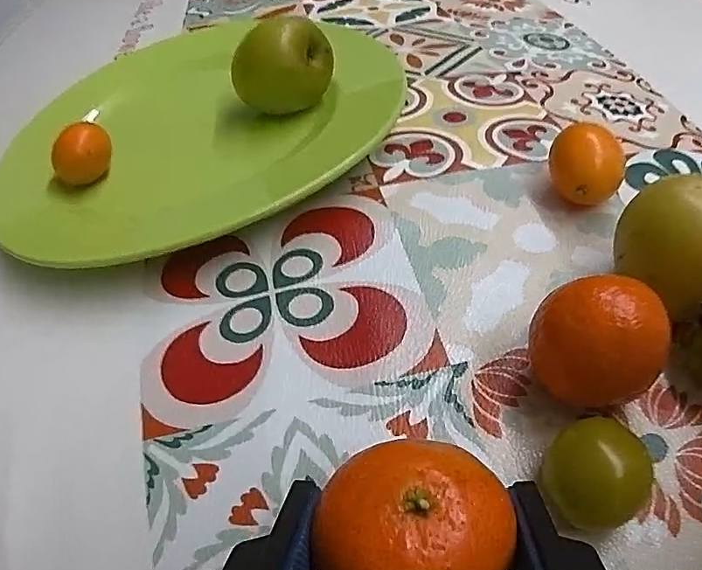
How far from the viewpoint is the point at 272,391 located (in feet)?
0.53

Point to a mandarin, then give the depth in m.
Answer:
(414, 538), 0.085 m

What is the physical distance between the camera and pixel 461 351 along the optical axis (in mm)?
164

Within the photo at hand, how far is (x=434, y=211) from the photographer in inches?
8.21

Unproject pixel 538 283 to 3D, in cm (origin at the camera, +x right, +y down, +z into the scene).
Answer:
(6.5, -0.1, 18.0)

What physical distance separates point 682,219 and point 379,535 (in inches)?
5.04

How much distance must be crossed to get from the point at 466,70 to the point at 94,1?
0.51 meters

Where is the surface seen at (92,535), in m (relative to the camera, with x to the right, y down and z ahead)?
(-0.079, 0.070, 0.133)

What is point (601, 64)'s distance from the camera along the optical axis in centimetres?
30.2

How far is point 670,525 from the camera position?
11.8cm

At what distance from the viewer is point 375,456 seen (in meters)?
0.10

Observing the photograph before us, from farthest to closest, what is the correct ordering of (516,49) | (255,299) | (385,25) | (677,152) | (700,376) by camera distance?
(385,25)
(516,49)
(677,152)
(255,299)
(700,376)

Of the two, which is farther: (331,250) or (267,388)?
(331,250)

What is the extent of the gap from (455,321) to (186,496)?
0.327ft

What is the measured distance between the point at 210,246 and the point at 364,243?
0.199 feet

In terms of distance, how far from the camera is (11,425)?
161 millimetres

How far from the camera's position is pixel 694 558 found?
0.11 meters

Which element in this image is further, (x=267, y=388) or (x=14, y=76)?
(x=14, y=76)
